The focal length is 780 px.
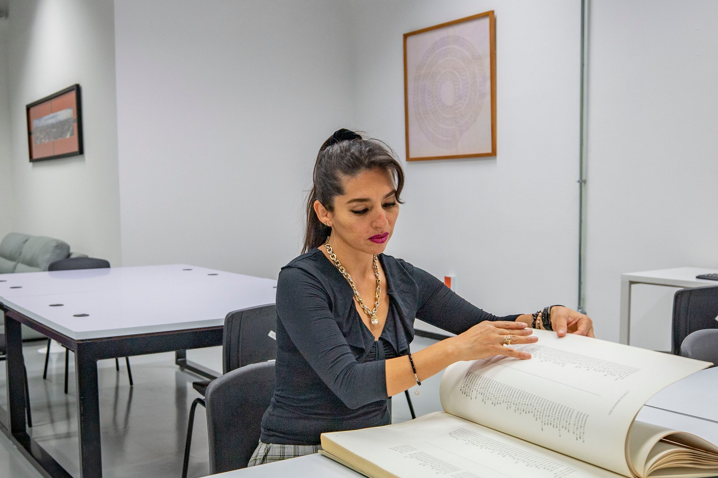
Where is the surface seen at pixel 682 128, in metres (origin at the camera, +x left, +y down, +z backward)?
(-1.68, -0.58, -4.24)

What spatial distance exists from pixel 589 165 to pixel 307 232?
133 inches

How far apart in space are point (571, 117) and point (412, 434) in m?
3.86

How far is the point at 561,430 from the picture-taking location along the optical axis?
3.57 feet

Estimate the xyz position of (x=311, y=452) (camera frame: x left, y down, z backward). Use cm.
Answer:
(9, 40, -144)

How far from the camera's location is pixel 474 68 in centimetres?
529

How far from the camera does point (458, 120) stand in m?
5.44

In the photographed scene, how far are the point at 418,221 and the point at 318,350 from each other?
4569 millimetres

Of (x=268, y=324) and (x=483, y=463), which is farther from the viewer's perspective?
(x=268, y=324)

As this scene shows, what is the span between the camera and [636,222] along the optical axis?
445 cm

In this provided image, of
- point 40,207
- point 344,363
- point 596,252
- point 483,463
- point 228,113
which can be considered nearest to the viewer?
point 483,463

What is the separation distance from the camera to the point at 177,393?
4.20 metres

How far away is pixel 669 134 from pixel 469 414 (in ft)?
11.4

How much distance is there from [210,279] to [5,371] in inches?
71.9

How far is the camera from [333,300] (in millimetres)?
1484

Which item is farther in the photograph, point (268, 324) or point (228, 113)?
point (228, 113)

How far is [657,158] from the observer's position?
435cm

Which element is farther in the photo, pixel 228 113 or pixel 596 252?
pixel 228 113

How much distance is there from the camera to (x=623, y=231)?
452 centimetres

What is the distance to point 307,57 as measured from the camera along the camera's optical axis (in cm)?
623

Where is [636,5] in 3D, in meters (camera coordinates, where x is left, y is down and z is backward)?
(-1.50, -1.27, -4.42)

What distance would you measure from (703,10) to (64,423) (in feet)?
12.5

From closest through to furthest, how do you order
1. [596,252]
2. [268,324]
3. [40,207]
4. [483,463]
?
[483,463] < [268,324] < [596,252] < [40,207]
